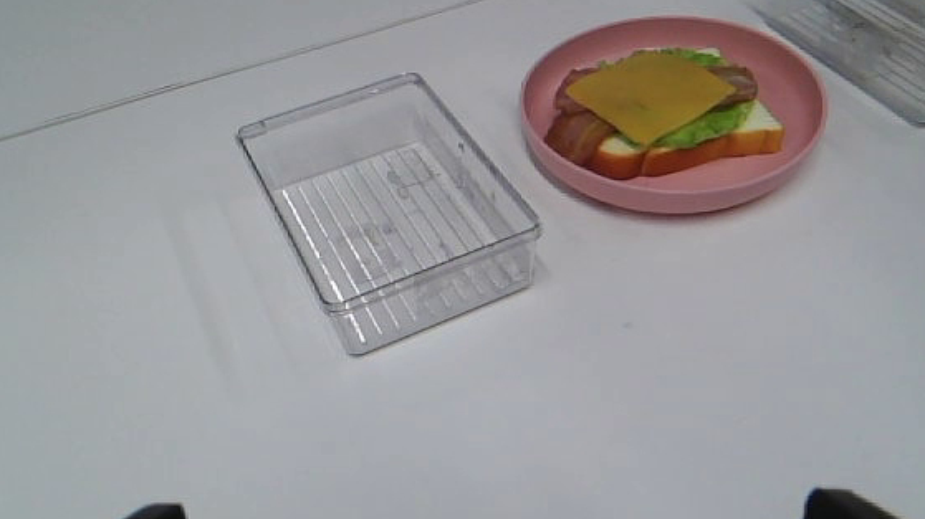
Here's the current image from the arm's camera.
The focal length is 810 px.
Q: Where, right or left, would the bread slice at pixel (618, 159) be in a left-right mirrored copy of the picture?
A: left
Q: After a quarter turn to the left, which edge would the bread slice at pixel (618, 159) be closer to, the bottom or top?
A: top
